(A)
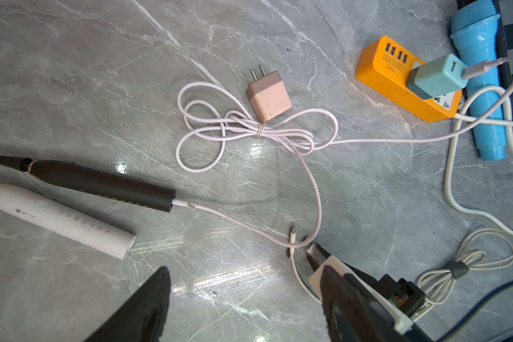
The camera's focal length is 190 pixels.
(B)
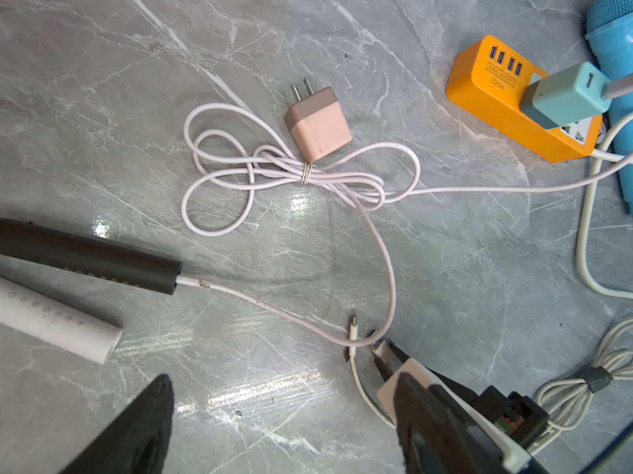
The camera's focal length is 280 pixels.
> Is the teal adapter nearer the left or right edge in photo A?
Right
